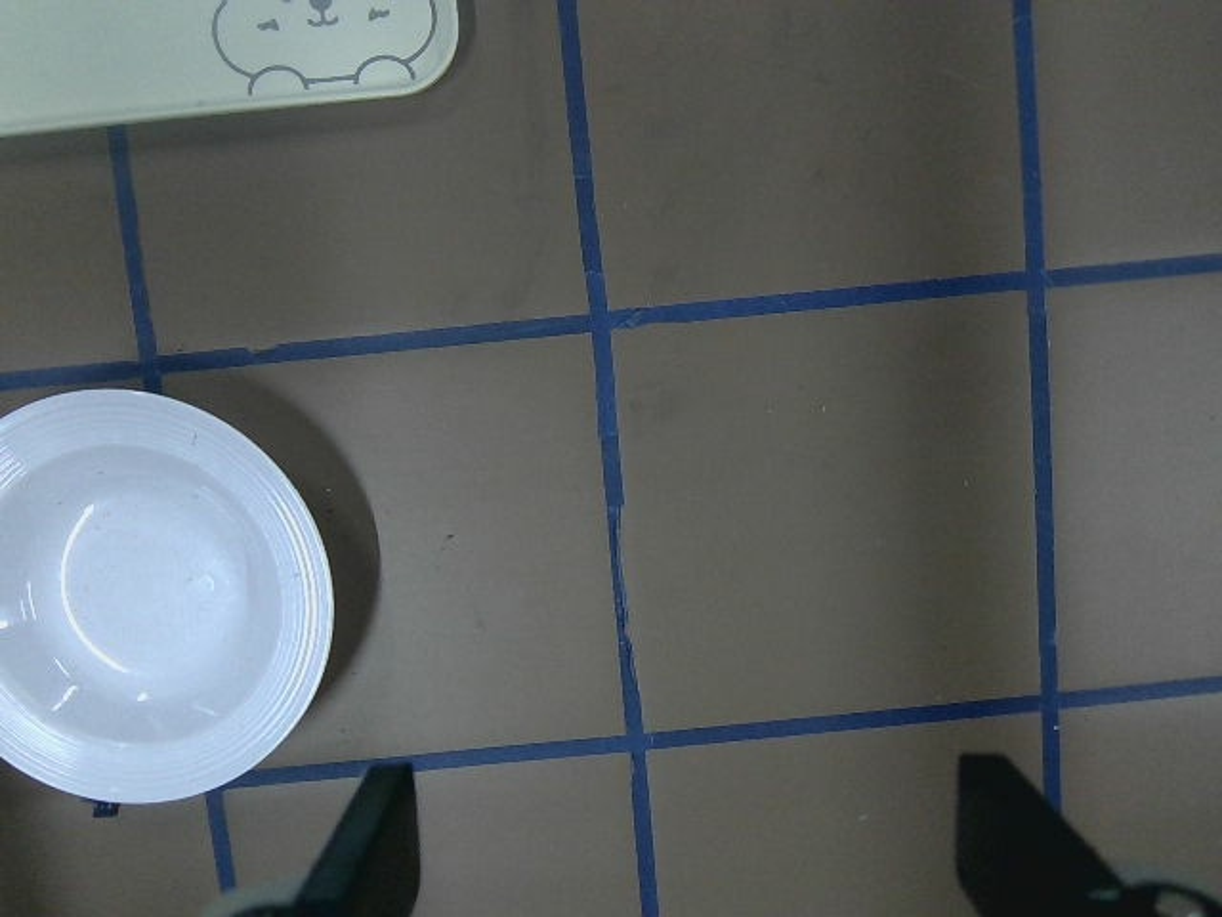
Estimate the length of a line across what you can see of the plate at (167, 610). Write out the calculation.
Real span ≈ 21.6 cm
Opposite edges: (166, 398), (166, 799)
Span in the image = 799 - 398 = 401 px
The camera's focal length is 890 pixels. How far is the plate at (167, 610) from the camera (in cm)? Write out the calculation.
Depth = focal length × real span / span in the image = 890 × 21.6 / 401 = 47.9 cm
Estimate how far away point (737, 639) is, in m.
0.503
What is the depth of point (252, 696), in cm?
47.6
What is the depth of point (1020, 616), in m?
0.504
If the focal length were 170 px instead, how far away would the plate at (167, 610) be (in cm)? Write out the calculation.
Depth = focal length × real span / span in the image = 170 × 21.6 / 401 = 9.2 cm
